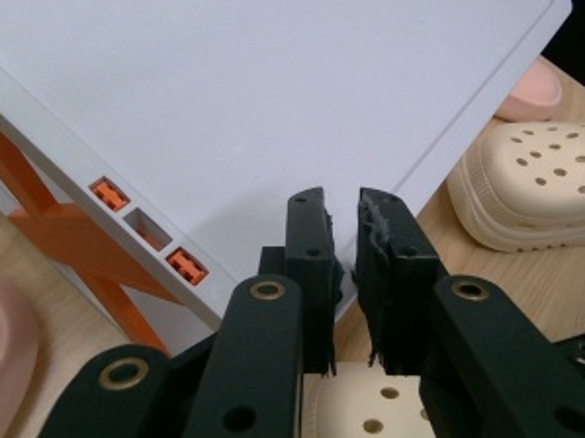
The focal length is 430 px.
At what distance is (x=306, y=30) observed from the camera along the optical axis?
15.1cm

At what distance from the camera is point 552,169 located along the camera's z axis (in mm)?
308

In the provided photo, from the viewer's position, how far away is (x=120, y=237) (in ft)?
0.347

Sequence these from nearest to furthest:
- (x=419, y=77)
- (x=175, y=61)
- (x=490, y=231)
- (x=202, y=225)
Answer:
(x=202, y=225), (x=175, y=61), (x=419, y=77), (x=490, y=231)

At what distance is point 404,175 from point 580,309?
0.301 m

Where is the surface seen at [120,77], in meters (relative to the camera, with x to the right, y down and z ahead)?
(-0.050, -0.041, 0.123)

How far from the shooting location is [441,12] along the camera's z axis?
0.177 metres

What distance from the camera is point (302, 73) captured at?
0.465 feet

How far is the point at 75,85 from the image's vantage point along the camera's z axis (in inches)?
4.66

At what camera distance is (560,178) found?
0.305 metres

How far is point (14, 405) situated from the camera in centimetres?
20.9

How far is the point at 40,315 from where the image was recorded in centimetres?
24.5

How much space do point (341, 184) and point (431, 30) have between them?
0.097m

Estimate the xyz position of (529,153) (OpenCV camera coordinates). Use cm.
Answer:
(17.7, -4.9, 31.2)

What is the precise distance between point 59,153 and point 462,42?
0.504 feet

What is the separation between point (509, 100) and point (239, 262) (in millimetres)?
397

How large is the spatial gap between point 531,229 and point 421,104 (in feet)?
0.749

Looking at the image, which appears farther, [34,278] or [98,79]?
[34,278]

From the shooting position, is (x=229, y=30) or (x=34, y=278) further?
(x=34, y=278)

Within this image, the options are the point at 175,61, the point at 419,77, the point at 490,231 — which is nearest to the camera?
the point at 175,61

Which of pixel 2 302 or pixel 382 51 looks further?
pixel 2 302

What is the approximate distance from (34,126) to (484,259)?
323mm

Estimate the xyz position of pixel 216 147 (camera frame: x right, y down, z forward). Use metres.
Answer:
(-0.022, -0.020, 0.121)
